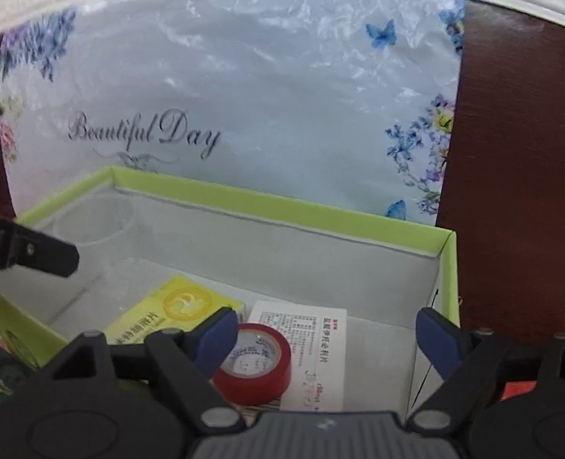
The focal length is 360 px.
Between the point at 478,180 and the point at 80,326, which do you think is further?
the point at 80,326

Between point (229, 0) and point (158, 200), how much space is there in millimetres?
162

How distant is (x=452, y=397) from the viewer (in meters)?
0.06

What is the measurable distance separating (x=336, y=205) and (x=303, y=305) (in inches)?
2.92

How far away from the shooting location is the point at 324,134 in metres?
0.23

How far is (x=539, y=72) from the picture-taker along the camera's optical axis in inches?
6.50

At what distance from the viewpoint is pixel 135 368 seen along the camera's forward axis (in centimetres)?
8.4

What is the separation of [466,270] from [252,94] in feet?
0.63

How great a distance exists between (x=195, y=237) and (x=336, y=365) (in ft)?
0.48

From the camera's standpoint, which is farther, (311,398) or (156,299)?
(156,299)

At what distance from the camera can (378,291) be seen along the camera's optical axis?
24.0cm

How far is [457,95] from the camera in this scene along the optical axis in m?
0.19

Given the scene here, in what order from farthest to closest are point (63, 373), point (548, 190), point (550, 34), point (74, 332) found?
point (74, 332)
point (548, 190)
point (550, 34)
point (63, 373)

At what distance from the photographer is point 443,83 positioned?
19.0 centimetres

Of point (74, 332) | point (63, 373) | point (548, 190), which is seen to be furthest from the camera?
point (74, 332)

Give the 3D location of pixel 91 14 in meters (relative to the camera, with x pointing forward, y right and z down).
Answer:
(0.242, -0.173, -0.184)

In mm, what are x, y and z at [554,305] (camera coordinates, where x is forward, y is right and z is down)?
(217, 208, 61)

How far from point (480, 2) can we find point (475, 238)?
0.16 m

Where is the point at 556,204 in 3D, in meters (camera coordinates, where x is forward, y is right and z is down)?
(0.191, 0.183, -0.017)

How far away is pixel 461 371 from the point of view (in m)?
0.07

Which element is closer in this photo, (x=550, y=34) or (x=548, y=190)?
(x=550, y=34)

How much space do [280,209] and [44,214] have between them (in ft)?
0.58

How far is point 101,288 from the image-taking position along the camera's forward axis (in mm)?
289
